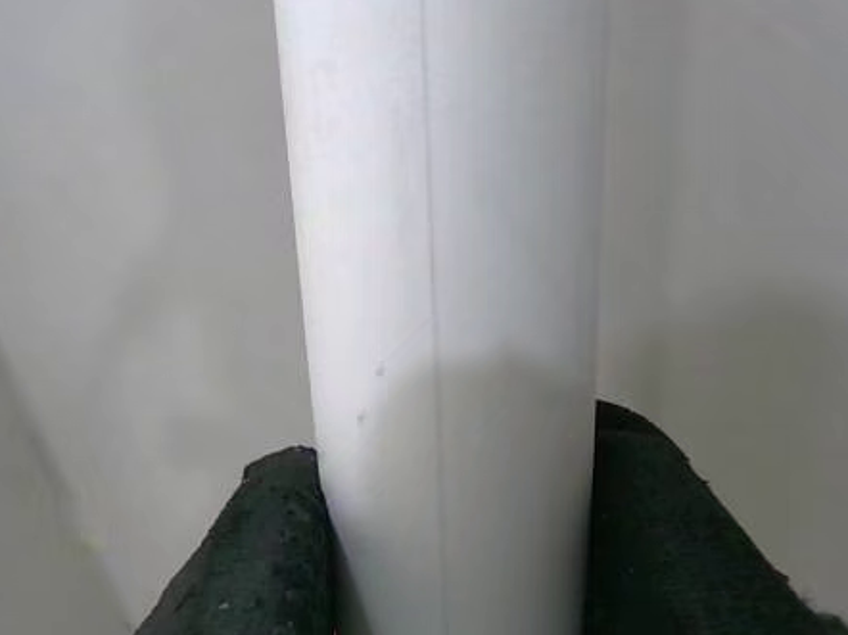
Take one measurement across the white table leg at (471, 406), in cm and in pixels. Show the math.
Physical size ≈ 2.7 cm
Opposite edges: (313, 406), (593, 406)
Size in the image = 593 − 313 = 280 px
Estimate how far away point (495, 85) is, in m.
0.063
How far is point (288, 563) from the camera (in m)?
0.070
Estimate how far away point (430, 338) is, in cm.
6.8
